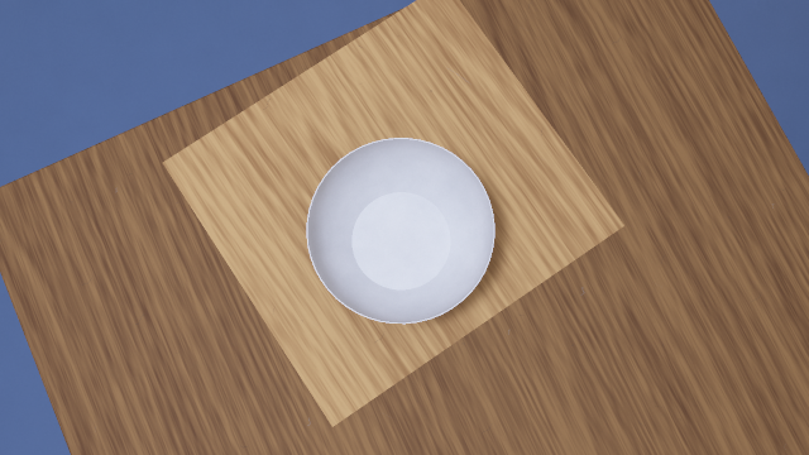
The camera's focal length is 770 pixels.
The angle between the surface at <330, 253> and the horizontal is 59°.
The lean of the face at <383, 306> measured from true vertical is 31°.
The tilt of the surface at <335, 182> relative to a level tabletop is 72°.
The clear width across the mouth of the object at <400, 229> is 18.0 cm.
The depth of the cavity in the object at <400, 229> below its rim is 7.9 cm.
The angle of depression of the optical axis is 81°.
